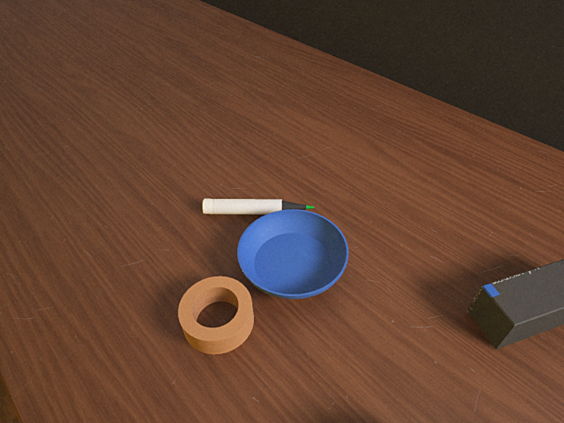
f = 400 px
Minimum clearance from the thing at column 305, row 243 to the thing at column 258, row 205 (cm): 1.5 centimetres
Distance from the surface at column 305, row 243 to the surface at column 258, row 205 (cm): 5.6 centimetres
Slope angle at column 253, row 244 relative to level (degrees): 47°
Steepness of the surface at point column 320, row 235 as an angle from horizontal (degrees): 45°
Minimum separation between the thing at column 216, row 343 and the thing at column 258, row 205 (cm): 7.7 centimetres
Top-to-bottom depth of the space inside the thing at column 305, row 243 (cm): 1.6 centimetres
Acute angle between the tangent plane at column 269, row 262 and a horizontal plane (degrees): 0°
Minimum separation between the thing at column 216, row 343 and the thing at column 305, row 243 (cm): 0.5 centimetres
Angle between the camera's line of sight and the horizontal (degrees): 45°
